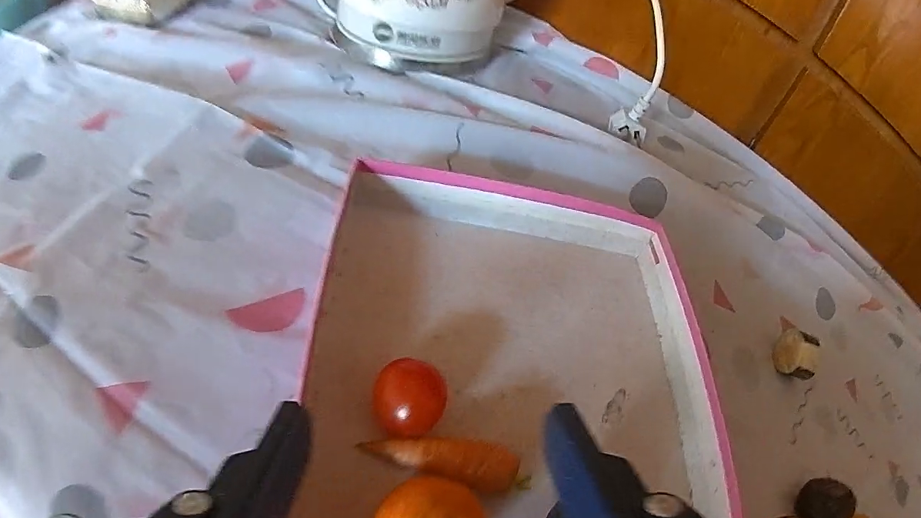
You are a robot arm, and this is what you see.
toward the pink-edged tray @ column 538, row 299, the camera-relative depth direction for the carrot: farther
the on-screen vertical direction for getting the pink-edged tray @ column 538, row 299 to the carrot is down
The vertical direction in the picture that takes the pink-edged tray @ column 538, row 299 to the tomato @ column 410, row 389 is down.
